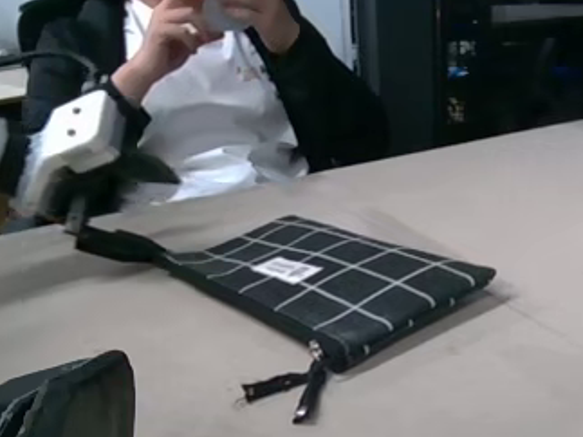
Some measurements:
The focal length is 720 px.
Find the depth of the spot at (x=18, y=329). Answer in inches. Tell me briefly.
18.5 inches or so.
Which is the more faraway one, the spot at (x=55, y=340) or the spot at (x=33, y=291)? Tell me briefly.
the spot at (x=33, y=291)
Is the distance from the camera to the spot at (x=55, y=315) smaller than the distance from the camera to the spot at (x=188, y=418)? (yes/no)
no
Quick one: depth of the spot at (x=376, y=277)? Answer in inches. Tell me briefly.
Roughly 17.8 inches.
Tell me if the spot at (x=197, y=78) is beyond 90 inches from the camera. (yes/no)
no
